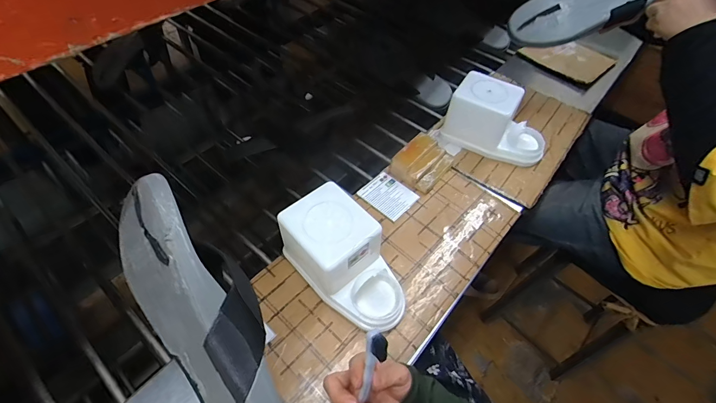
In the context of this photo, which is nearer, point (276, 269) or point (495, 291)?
point (276, 269)

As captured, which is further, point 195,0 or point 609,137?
point 609,137

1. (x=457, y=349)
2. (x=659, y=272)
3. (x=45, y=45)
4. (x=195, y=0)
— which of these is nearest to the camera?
(x=45, y=45)

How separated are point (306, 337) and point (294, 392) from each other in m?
0.066

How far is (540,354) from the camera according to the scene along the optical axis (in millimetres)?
1220

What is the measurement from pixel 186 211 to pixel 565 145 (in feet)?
3.055

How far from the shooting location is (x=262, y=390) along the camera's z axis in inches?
11.45

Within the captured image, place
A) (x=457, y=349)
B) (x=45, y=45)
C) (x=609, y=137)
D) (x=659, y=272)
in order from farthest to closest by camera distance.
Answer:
(x=457, y=349)
(x=609, y=137)
(x=659, y=272)
(x=45, y=45)

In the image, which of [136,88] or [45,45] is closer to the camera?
[45,45]

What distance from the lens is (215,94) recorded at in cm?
123.0

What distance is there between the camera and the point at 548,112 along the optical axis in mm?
804

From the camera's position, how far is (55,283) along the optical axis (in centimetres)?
85.5

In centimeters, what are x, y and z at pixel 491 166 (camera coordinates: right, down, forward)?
(25.9, -6.8, 67.9)

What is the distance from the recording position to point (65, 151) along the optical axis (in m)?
1.031

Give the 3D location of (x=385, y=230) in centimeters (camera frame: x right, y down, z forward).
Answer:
(4.5, 4.7, 56.7)

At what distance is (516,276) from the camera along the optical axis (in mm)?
1416

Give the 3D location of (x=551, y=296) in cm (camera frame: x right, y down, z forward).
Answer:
(76.5, 37.5, 138.3)

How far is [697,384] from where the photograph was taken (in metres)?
1.220

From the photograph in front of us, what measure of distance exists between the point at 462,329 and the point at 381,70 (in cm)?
91.4

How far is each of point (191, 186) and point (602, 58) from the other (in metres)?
1.137

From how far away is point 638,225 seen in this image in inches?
26.24

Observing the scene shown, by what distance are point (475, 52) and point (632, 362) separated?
119.7 centimetres

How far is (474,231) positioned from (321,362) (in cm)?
31.4
